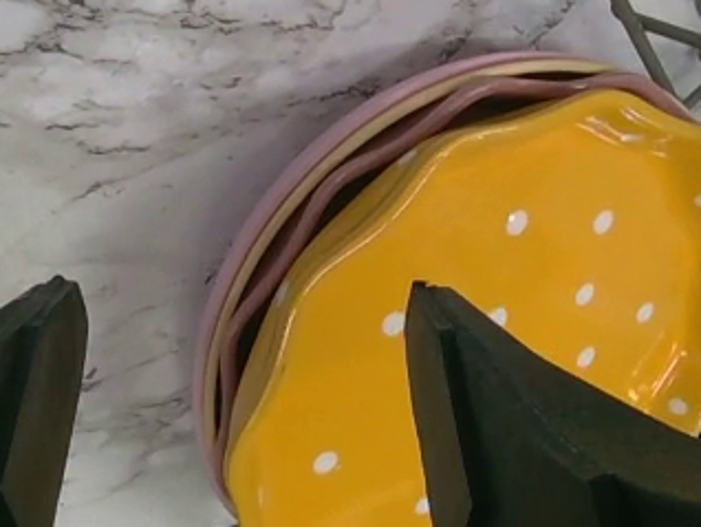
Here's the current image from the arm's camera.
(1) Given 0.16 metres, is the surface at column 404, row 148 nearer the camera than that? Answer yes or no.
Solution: No
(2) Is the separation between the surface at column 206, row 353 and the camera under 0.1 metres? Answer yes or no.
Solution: No
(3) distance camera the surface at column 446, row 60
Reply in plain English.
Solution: In camera coordinates, the surface at column 446, row 60 has a depth of 0.278 metres.
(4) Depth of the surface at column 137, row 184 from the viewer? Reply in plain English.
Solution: The surface at column 137, row 184 sits 0.248 metres from the camera.
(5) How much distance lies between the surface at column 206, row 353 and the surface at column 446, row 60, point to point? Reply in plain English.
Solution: The Euclidean distance from the surface at column 206, row 353 to the surface at column 446, row 60 measures 0.121 metres.
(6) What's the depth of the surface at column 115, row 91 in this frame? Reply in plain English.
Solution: By my estimate, the surface at column 115, row 91 is 0.232 metres from the camera.
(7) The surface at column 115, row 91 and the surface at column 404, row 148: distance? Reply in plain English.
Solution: The actual distance between the surface at column 115, row 91 and the surface at column 404, row 148 is close to 0.081 metres.
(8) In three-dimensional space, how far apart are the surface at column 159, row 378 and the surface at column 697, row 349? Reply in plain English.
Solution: Between the surface at column 159, row 378 and the surface at column 697, row 349, the distance is 0.192 metres.
